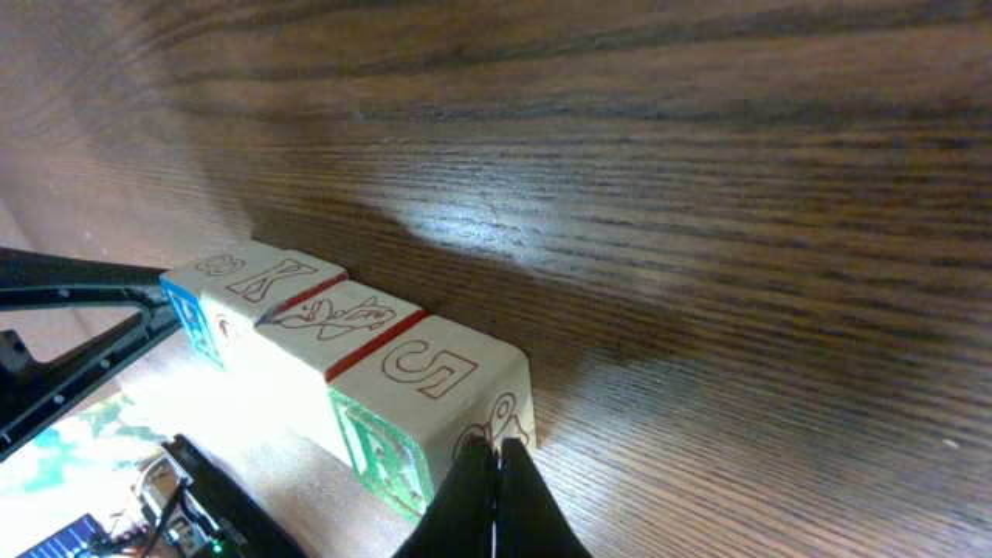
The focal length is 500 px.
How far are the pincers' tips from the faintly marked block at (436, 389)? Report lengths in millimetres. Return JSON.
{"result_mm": 17}
